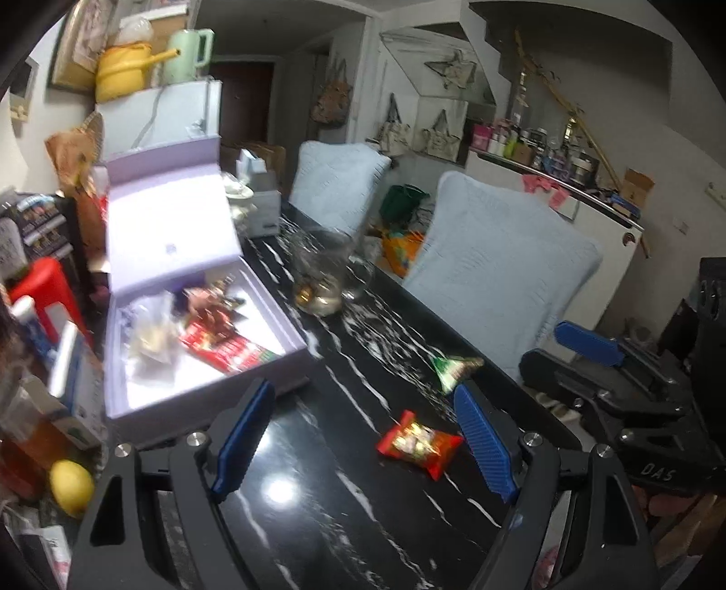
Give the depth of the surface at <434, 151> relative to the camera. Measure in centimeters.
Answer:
221.5cm
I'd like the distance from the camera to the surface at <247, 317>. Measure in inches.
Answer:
14.8in
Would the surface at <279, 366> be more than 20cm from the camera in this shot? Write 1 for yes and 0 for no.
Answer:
1
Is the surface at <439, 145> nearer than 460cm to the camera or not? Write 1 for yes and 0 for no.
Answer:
1
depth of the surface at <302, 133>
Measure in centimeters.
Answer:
276.7cm
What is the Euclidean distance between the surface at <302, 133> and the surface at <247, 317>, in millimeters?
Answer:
3191mm
